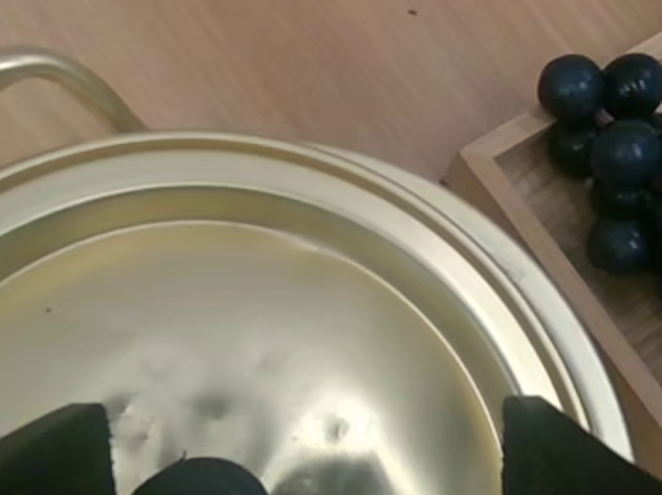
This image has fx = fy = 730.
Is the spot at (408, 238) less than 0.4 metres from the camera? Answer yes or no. yes
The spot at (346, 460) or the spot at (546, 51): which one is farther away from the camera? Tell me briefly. Probably the spot at (546, 51).
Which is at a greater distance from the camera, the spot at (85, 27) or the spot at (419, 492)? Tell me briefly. The spot at (85, 27) is deeper.
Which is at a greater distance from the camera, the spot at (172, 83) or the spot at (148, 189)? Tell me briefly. Probably the spot at (172, 83).
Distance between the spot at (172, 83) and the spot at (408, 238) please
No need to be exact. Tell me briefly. Around 0.13 metres, point to point.
